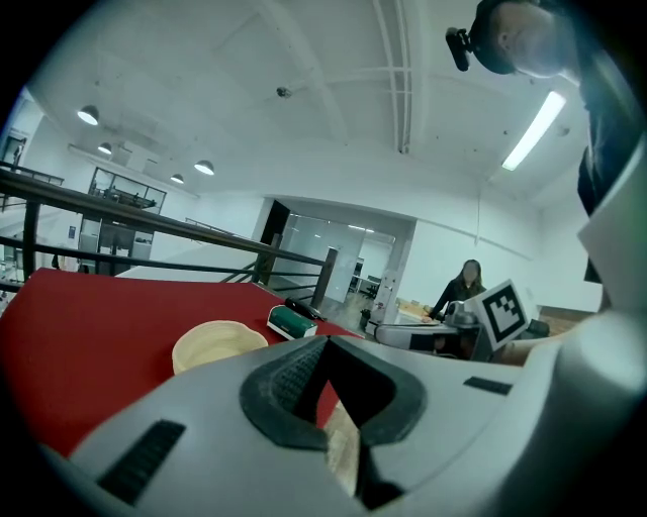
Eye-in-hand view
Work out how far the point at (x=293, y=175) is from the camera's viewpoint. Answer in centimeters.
320.1 centimeters.
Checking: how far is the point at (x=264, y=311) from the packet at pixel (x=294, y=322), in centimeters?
24.9 centimeters.
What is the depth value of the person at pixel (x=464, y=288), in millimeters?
1335 millimeters.
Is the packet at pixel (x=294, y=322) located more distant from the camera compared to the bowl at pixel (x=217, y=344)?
Yes.
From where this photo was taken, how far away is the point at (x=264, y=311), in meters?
0.661 meters.
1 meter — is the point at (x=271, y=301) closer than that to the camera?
Yes.
